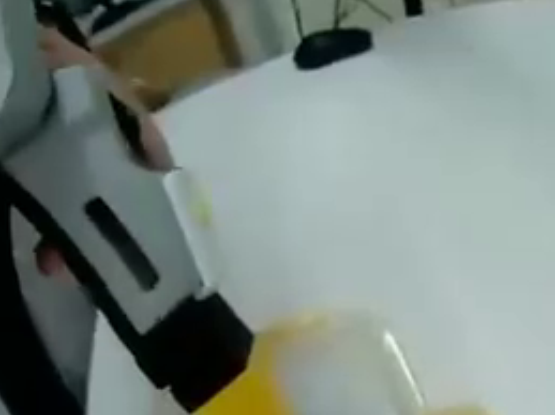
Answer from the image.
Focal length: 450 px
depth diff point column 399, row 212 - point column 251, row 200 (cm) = -7.5
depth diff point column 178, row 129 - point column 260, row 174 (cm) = 14.8
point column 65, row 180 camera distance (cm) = 10.4
